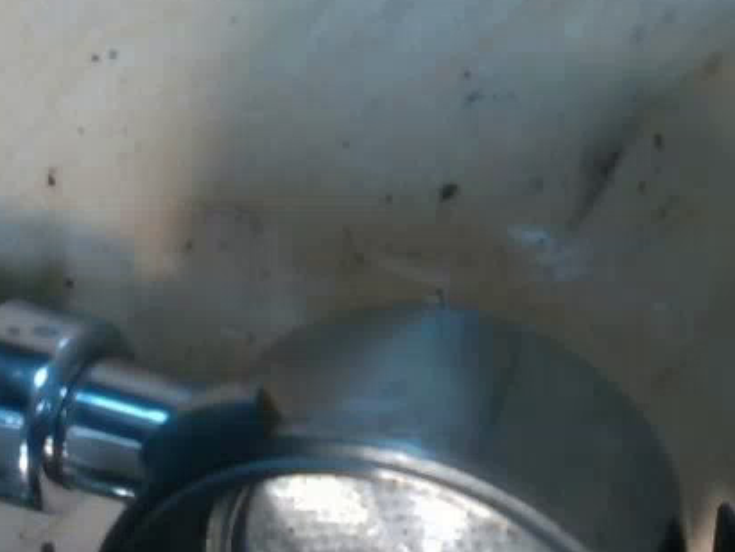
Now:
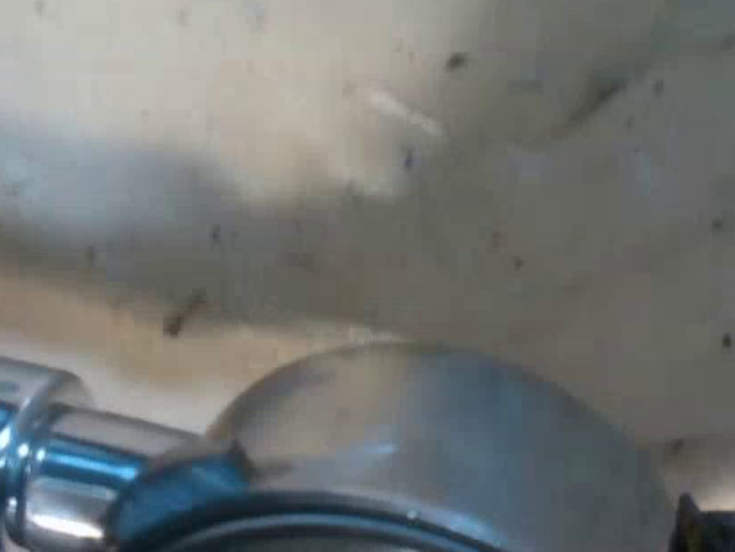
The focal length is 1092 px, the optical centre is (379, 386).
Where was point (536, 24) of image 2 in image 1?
[506, 126]
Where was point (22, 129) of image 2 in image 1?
hidden
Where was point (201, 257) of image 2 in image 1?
hidden
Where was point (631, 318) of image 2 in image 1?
[733, 387]
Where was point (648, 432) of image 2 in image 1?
out of view
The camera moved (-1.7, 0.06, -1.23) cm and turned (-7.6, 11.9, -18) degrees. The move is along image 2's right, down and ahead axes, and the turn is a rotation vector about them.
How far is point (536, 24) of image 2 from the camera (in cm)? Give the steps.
In image 1: (506, 126)
Lens distortion: small
With the camera's turn undone = (506, 126) rotated by (7.6, -11.9, 18) degrees = (382, -9)
Shift in x = 382 - 536 = -154 px
Pixels from centre = 382 - 379 = 3 px
Depth = (focal length · move right - pixels from centre · move ahead) / shift = (1092 · (-1.7) - 3 · (-1.23)) / (-154) = (-1856.4 - (-3.69)) / (-154) = -1852.71 / (-154) = 12.0 cm
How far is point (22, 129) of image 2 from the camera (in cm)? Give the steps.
In image 1: hidden, so can't triangulate
Depth ≈ 15.4 cm
